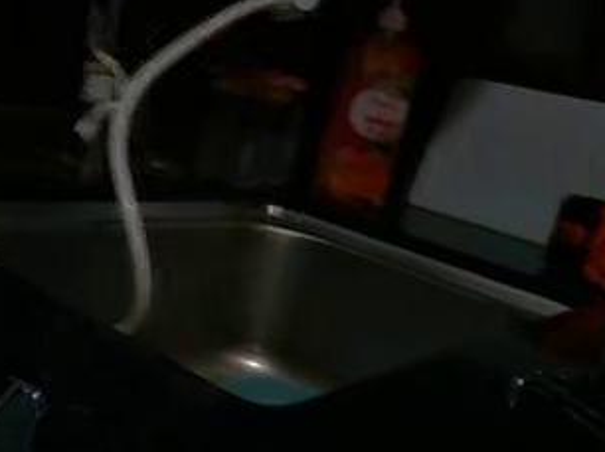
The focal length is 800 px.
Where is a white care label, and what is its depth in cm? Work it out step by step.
Position in the image: (378, 107)
Edge pixels: (350, 108), (406, 119)
Apparent span = sqrt((406 - 350)**2 + (119 - 108)**2) = 57 px
Real span ~ 6.7 cm
Depth = focal length * real span / apparent span = 800 * 6.7 / 57 = 94.0 cm
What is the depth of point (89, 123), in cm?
72.4
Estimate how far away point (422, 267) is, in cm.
84.8
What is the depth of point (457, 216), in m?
1.031
